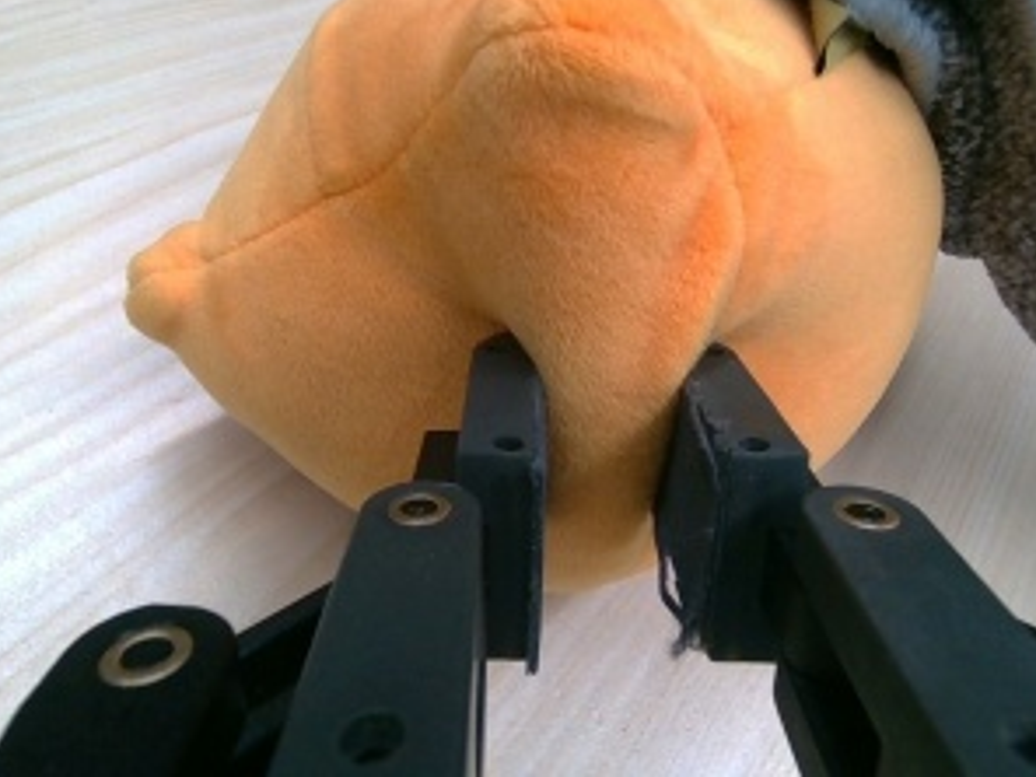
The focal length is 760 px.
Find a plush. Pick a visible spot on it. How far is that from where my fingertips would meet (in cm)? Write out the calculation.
Where the fingertips would meet: at (596, 408), depth ≈ 11.4 cm
Plush: at (579, 236), depth ≈ 8.7 cm
Ahead = object depth − fingertip depth = 8.7 − 11.4 = -2.7 cm
Right of the fingertips ≈ -0.4 cm
Down from the fingertips ≈ -2.1 cm
Distance = √(ahead² + right² + down²) = √((-2.7)² + (-0.4)² + (-2.1)²) = 3.4 cm
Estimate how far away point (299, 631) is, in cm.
6.8
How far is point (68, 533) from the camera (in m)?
0.139
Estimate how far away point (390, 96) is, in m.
0.111
